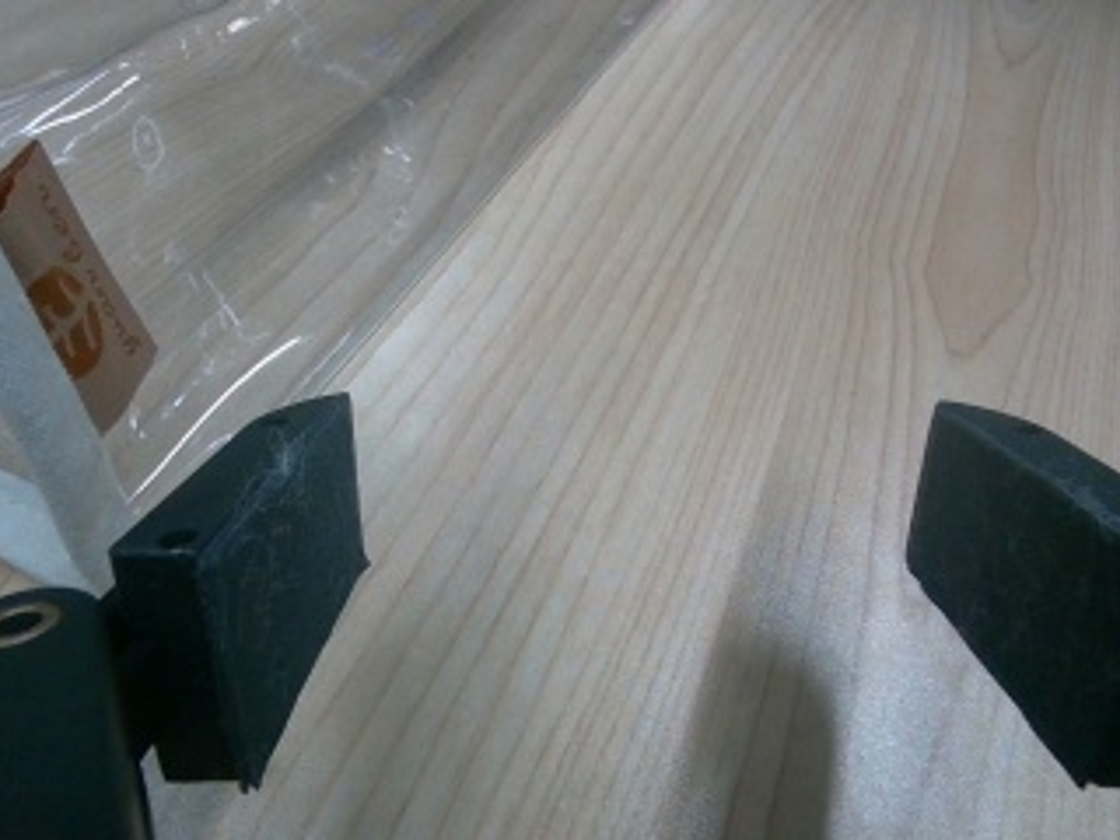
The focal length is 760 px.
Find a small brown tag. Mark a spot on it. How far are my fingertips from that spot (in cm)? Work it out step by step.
Where the fingertips would meet: pixel (636, 464), depth: about 11.2 cm
Small brown tag: pixel (99, 341), depth: about 9.1 cm
Forward = object depth - fingertip depth = 9.1 - 11.2 = -2.1 cm
Right of the fingertips: about -6.7 cm
Down from the fingertips: about -1.6 cm
Total distance = sqrt(forward^2 + right^2 + down^2) = sqrt((-2.1)^2 + (-6.7)^2 + (-1.6)^2) = 7.2 cm
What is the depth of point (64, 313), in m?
0.086
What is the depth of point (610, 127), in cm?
18.6
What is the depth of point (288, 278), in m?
0.148
